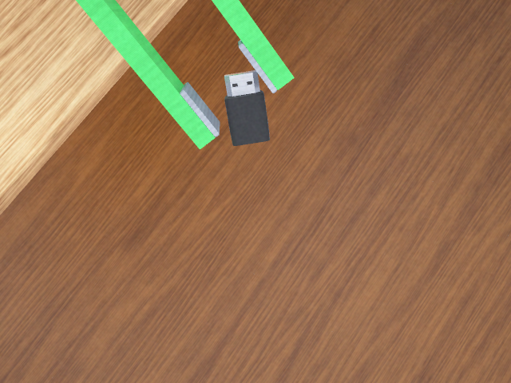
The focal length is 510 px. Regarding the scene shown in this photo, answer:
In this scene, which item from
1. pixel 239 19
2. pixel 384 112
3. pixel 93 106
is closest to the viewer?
pixel 239 19

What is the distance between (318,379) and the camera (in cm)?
112.0

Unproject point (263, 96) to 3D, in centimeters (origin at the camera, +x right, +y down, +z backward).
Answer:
(0.3, -4.0, -21.4)

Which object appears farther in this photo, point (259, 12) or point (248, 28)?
point (259, 12)

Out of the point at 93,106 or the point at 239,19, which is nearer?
the point at 239,19

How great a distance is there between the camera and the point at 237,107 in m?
0.21

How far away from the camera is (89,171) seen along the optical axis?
1.18 meters

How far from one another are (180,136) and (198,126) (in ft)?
3.33

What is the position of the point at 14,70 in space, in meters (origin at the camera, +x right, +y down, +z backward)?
(-0.251, -0.126, -0.532)

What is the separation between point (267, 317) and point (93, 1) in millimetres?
1015

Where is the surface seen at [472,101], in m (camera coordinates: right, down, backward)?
(0.541, -0.224, -1.275)

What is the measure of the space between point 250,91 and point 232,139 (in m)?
0.02

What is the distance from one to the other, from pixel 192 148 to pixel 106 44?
66.4cm

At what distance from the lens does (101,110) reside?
1.21 metres

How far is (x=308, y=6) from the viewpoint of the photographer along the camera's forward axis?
4.260 ft

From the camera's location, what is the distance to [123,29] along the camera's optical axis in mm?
195

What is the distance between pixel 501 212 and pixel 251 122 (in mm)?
1169

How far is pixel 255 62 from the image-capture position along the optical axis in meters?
0.20

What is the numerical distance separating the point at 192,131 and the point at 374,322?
40.85 inches

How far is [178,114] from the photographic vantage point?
0.21 m

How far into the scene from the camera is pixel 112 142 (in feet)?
3.92

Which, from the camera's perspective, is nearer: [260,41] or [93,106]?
[260,41]

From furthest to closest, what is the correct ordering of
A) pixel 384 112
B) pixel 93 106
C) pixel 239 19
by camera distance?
pixel 384 112 > pixel 93 106 > pixel 239 19
